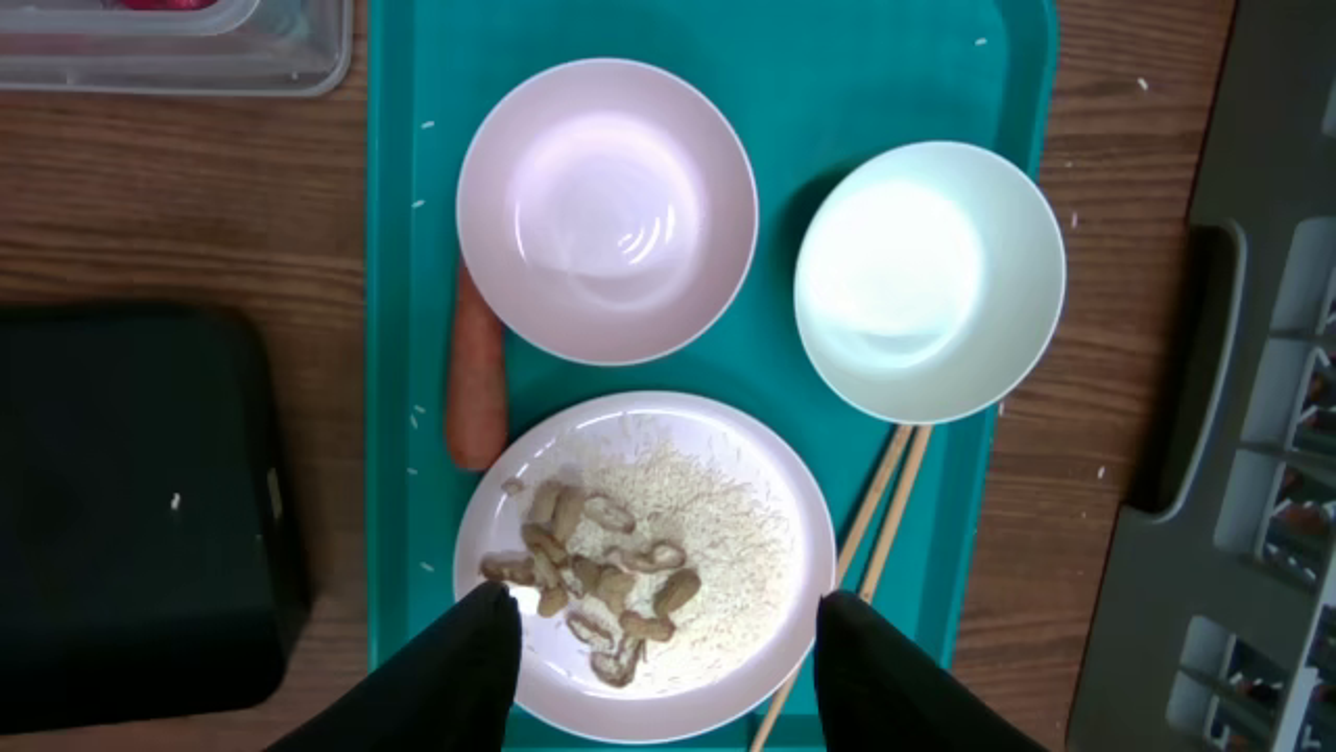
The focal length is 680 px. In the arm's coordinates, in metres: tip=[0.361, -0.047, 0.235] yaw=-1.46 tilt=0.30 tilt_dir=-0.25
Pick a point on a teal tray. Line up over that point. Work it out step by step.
Teal tray: pixel (842, 80)
Going straight down, the gripper lands at: (614, 363)
Gap right in the image ~ 0.106 m
Gap up in the image ~ 0.132 m
Image right, in the arm's axes = (cos(yaw), sin(yaw)) = (cos(-1.46), sin(-1.46)) = (0.111, -0.994)
Image up, in the arm's axes = (-sin(yaw), cos(yaw)) = (0.994, 0.111)
Move = gap right * image right + gap up * image up = 0.106 * (0.111, -0.994) + 0.132 * (0.994, 0.111) = (0.143, -0.091) m
New position = tip + move = (0.361, -0.047) + (0.143, -0.091) = (0.504, -0.138) m
Distance to move = sqrt(0.143**2 + (-0.091)**2) = 0.169 m
Lined up before moving (within 0.02 m)? 0.169 >= 0.02, so no
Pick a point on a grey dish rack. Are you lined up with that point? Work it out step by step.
Grey dish rack: pixel (1207, 675)
Going straight down, the gripper lands at: (614, 363)
Gap right in the image ~ 0.280 m
Gap up in the image ~ -0.144 m
Image right, in the arm's axes = (cos(yaw), sin(yaw)) = (cos(-1.46), sin(-1.46)) = (0.111, -0.994)
Image up, in the arm's axes = (-sin(yaw), cos(yaw)) = (0.994, 0.111)
Move = gap right * image right + gap up * image up = 0.280 * (0.111, -0.994) + (-0.144) * (0.994, 0.111) = (-0.112, -0.294) m
New position = tip + move = (0.361, -0.047) + (-0.112, -0.294) = (0.249, -0.341) m
Distance to move = sqrt((-0.112)**2 + (-0.294)**2) = 0.315 m
Lined up (within 0.02 m)? 0.315 >= 0.02, so no
